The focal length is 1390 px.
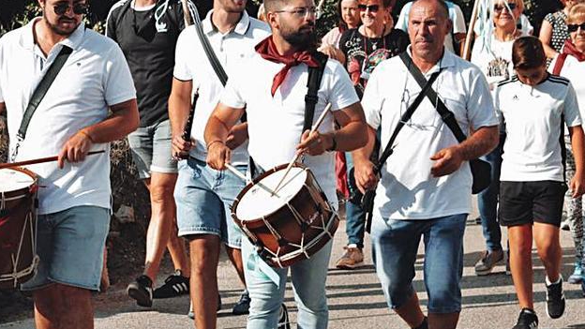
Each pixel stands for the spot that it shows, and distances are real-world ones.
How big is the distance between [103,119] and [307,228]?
1.18 meters

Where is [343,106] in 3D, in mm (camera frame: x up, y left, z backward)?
(270, -237, -6447)

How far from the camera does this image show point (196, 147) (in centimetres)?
744

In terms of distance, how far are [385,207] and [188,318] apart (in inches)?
82.5

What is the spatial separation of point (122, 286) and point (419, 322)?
3037mm

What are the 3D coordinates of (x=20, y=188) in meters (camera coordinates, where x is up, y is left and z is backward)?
(-0.11, 1.18, -6.00)

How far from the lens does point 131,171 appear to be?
10885 millimetres

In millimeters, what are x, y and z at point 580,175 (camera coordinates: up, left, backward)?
(-69, -1757, -8476)

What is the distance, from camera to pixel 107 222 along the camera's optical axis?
6472mm

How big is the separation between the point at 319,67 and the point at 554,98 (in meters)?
2.40

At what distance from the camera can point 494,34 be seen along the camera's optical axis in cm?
1049

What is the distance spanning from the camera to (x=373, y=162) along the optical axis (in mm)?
6822

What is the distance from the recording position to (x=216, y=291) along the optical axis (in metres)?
7.24

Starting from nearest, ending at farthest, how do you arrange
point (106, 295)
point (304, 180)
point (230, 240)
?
point (304, 180), point (230, 240), point (106, 295)

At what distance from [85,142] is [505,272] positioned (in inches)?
176

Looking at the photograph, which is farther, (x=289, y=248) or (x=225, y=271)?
(x=225, y=271)

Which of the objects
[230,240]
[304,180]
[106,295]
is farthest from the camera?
[106,295]

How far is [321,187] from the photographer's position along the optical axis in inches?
250

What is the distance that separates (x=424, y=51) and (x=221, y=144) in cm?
113

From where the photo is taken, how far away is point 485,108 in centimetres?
681

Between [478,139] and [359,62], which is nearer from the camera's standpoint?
[478,139]

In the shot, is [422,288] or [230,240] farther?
[422,288]

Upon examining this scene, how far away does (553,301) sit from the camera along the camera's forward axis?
8.32 m
